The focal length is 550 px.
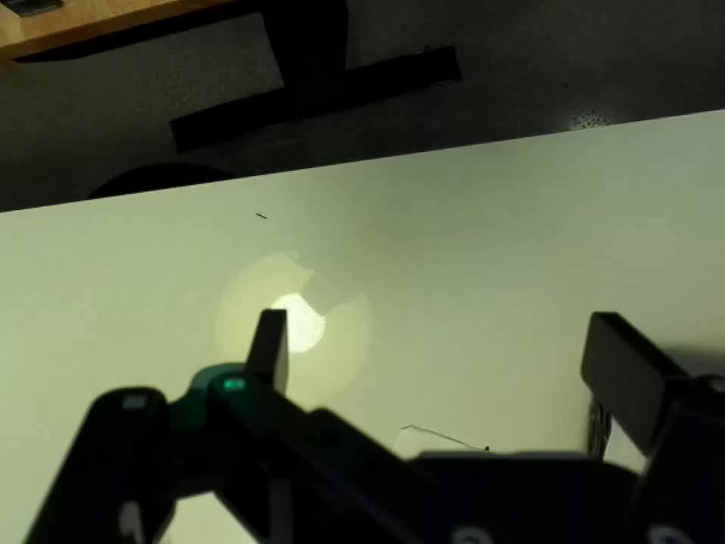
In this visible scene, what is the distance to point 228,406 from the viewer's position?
105 millimetres

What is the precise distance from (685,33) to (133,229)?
1212 mm

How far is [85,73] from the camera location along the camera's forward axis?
1162 mm

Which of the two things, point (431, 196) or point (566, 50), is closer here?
point (431, 196)

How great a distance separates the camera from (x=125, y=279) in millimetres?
476

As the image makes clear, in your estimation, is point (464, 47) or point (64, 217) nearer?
point (64, 217)

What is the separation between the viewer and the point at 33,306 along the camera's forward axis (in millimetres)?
474

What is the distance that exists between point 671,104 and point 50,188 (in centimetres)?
134.1

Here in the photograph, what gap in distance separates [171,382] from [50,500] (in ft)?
1.414

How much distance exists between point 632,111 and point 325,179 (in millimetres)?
971

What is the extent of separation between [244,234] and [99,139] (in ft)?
2.883

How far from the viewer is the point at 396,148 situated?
118.1 centimetres

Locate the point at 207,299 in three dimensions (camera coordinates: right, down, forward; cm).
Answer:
(-13.7, 2.4, 48.2)

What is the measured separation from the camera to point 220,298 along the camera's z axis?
0.482m

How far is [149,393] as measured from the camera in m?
0.108

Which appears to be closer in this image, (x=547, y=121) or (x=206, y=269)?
(x=206, y=269)

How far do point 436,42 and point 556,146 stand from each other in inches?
30.34

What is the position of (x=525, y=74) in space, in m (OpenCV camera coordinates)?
(0.338, -0.412, 1.180)

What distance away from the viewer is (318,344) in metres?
0.491

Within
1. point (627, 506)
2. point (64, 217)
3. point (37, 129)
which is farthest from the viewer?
point (37, 129)

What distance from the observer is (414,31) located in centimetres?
115.9

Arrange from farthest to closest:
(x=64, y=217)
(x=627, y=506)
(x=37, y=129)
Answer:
(x=37, y=129) → (x=64, y=217) → (x=627, y=506)

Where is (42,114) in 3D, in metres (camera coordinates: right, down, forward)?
(-0.692, -0.341, 1.164)
